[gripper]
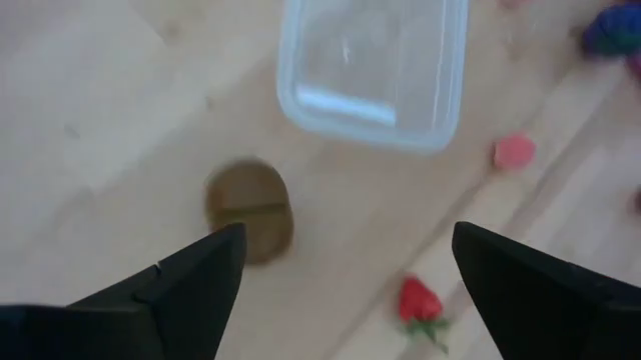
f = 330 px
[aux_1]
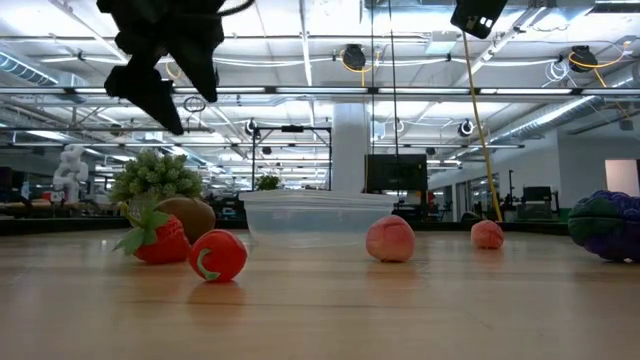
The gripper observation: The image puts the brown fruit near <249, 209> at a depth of 18 centimetres.
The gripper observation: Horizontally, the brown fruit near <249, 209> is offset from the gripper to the left.
